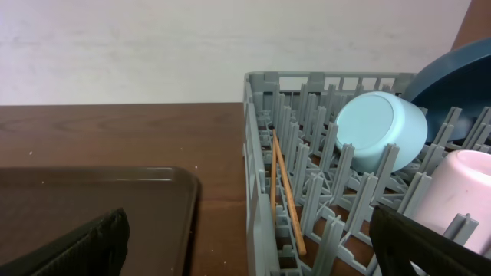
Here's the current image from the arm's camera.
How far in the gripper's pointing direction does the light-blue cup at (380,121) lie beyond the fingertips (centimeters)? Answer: 22.4
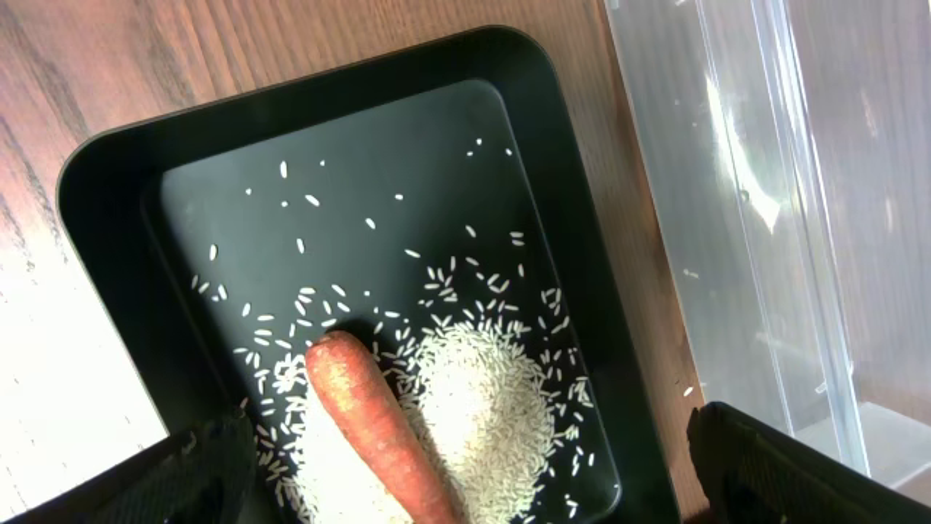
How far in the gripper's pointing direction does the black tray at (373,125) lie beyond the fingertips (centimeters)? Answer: 14.9
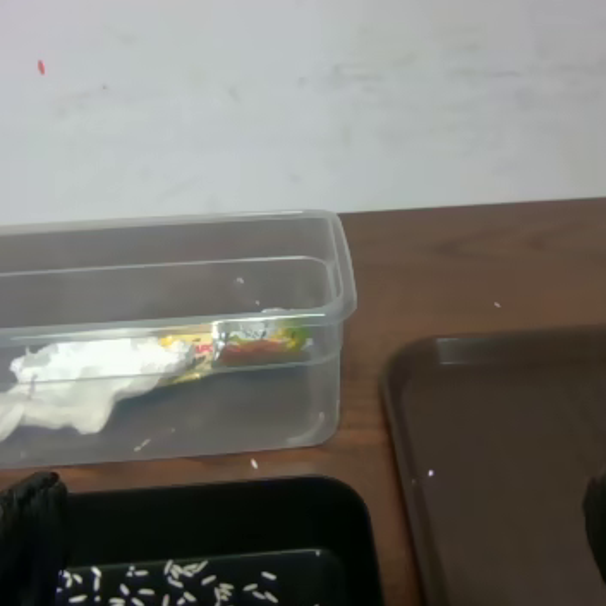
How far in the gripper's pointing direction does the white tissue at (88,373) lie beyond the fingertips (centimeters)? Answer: 16.0
